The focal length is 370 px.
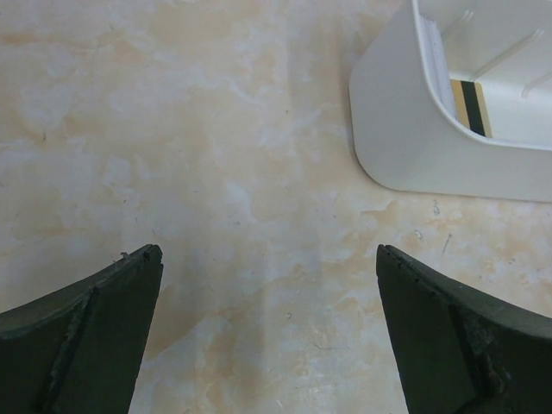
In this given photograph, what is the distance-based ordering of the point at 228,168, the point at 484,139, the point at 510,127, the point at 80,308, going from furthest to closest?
the point at 510,127, the point at 228,168, the point at 484,139, the point at 80,308

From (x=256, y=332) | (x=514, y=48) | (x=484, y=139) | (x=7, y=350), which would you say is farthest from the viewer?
(x=514, y=48)

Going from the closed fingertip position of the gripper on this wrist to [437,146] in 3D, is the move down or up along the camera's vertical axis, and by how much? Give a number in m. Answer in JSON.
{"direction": "up", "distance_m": 0.049}

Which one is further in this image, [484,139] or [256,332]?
[256,332]

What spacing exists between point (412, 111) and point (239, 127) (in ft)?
0.321

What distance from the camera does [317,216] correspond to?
0.733ft

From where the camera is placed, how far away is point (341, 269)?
0.717 ft

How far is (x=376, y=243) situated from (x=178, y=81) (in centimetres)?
15.5

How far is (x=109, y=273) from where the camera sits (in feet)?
0.362

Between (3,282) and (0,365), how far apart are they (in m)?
0.132

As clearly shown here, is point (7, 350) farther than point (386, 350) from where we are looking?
No

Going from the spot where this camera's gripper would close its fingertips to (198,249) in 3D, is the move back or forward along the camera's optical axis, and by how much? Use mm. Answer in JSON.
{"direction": "forward", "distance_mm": 48}

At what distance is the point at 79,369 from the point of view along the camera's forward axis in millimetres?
85

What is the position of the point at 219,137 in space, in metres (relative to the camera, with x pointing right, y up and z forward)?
(-0.033, 0.041, 0.218)

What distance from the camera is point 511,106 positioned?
0.981 ft

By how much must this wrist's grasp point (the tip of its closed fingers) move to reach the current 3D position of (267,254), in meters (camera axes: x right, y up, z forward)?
(-0.001, -0.007, 0.059)

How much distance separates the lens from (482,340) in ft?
0.249

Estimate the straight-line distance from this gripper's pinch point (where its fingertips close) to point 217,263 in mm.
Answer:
57

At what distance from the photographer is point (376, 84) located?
0.212 metres

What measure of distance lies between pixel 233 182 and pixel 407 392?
0.137 m

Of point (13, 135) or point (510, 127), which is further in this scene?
point (510, 127)

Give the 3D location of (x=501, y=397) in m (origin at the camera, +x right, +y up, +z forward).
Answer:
(0.042, -0.035, 0.070)

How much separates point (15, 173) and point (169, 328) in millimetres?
108

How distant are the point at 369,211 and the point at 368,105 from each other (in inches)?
2.54

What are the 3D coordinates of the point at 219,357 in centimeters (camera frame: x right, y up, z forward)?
(-2.8, -7.5, 18.5)

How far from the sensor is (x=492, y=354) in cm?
7.2

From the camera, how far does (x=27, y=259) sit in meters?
0.171
